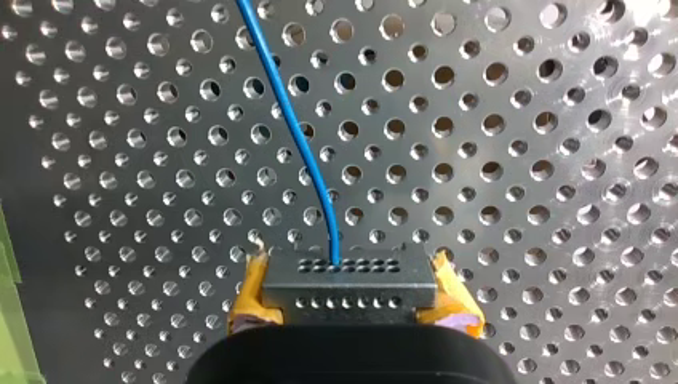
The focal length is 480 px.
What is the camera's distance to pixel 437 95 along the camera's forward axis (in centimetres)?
19.8

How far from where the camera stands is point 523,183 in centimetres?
20.6

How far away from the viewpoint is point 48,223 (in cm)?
25.2

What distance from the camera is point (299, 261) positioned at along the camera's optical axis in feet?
0.41

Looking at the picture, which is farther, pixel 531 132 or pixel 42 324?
pixel 42 324

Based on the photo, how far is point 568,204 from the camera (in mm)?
206

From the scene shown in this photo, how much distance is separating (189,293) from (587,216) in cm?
19.6

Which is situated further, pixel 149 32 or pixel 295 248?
pixel 295 248

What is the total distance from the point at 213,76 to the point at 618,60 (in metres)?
0.16

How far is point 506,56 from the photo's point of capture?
189 mm

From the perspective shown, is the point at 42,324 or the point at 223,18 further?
the point at 42,324

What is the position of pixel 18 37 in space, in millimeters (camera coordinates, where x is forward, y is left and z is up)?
(217, 145, 76)

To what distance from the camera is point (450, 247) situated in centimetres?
22.2

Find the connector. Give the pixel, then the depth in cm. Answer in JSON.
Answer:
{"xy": [347, 277], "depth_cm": 11.5}

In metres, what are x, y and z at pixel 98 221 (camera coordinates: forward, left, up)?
(0.247, 0.124, -0.008)

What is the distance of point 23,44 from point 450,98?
191mm

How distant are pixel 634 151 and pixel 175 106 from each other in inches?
7.68

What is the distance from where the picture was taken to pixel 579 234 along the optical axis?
210 mm
